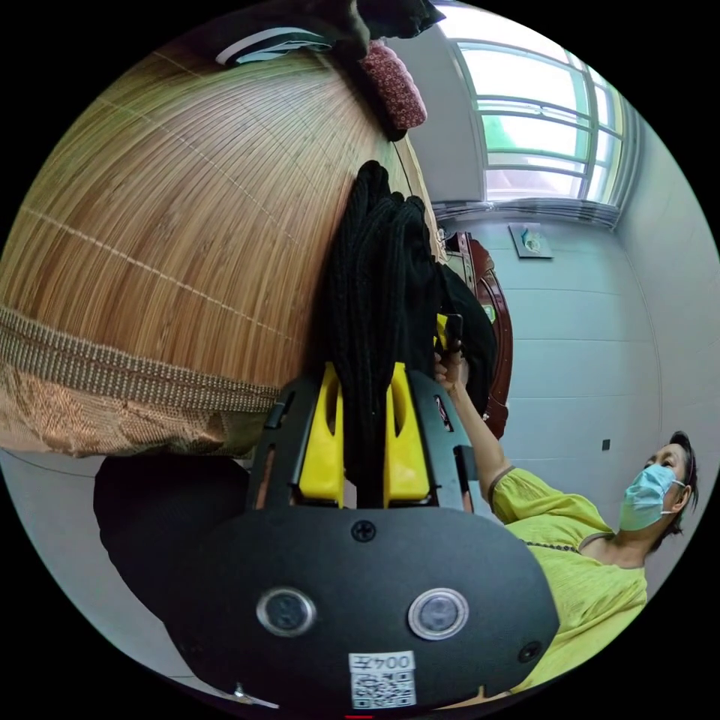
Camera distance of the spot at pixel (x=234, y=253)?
It's about 10.0 cm away.
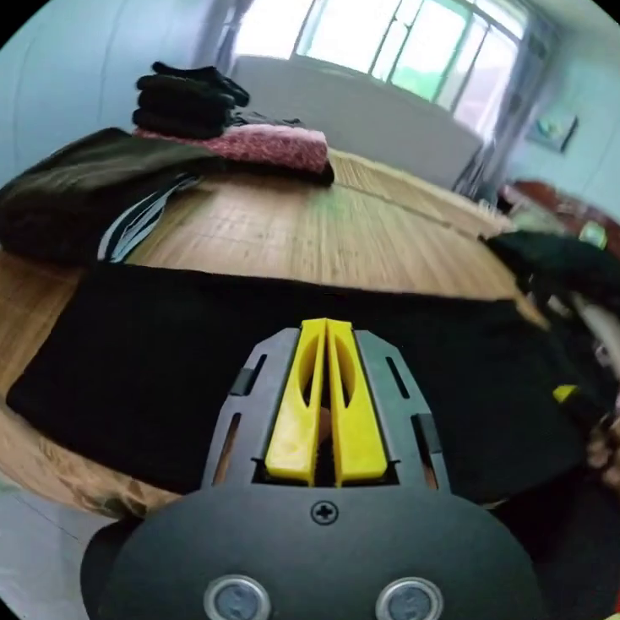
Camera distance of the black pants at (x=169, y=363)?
It's about 21.2 cm away.
